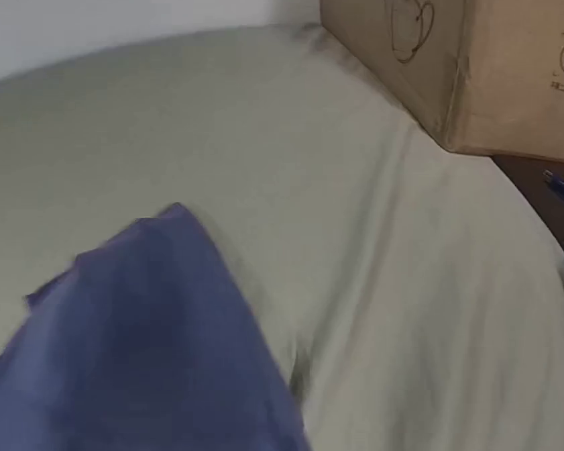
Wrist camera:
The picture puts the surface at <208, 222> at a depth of 30.9 centimeters.
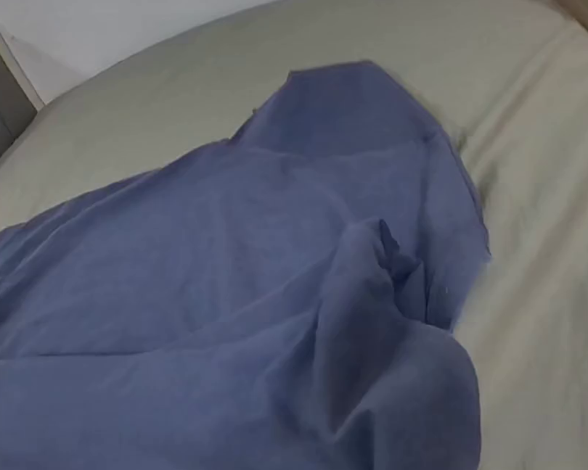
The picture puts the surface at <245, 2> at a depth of 103.4 centimeters.
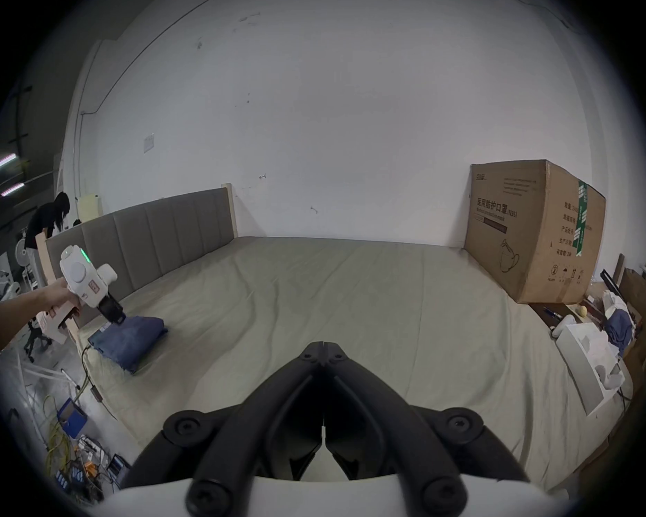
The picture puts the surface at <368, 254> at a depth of 91.2 centimeters.
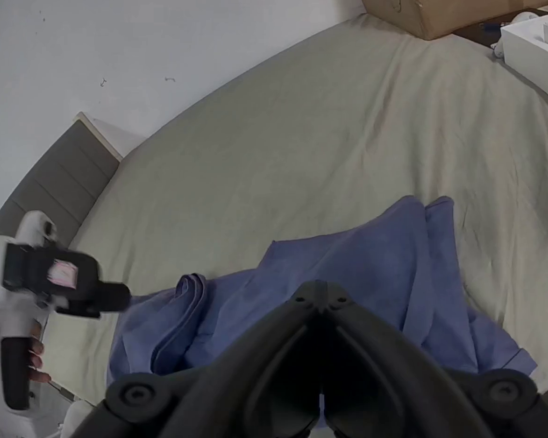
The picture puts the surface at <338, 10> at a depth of 83.0 centimeters.
